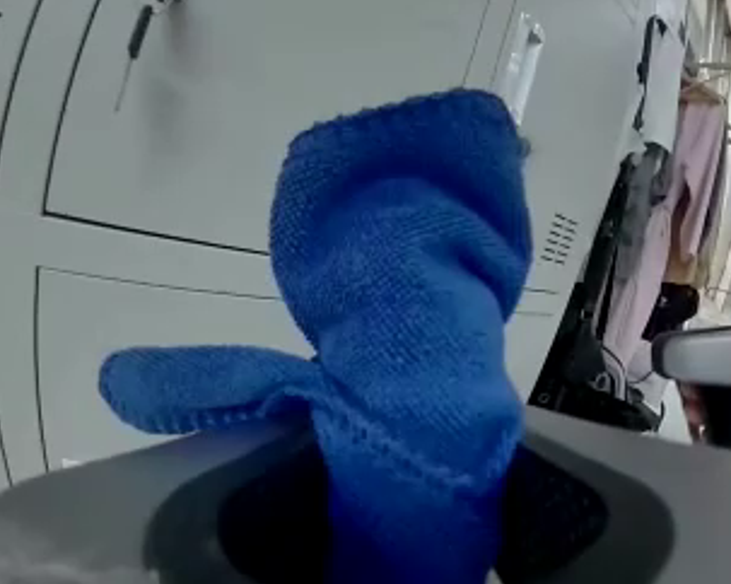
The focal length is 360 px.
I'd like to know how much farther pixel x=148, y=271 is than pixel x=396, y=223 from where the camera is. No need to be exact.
5 inches
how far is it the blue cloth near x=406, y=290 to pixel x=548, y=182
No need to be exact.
16 inches
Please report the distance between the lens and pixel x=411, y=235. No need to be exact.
3 inches
